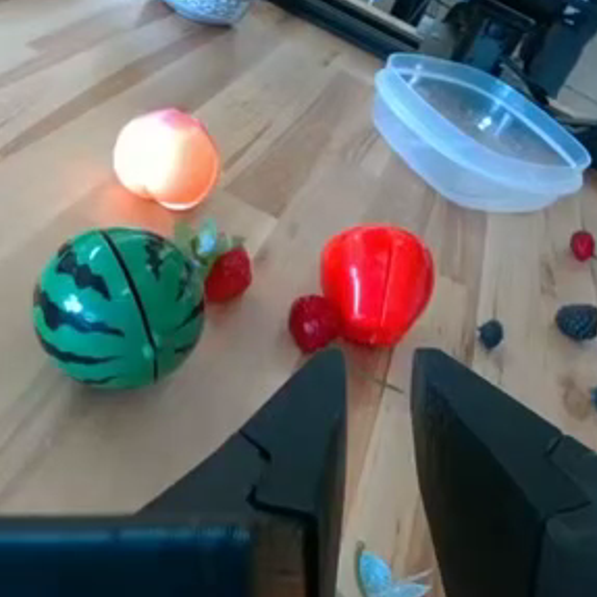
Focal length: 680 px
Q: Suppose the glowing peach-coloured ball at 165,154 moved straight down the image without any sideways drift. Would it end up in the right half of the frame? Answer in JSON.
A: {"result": "no"}
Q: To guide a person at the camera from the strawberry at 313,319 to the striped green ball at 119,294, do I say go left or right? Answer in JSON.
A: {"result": "left"}
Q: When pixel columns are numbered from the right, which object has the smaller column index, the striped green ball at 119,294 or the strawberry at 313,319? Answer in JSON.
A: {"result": "the strawberry"}
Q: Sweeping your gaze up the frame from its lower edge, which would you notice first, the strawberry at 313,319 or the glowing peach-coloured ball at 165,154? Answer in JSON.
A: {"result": "the strawberry"}
